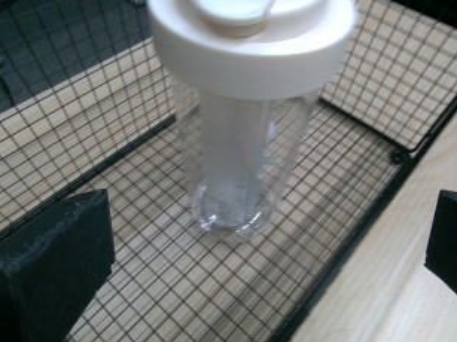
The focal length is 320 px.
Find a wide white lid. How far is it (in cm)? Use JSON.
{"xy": [253, 49], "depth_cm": 10.8}
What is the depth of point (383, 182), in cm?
30.3
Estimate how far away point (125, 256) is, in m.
0.249
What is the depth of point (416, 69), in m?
0.406
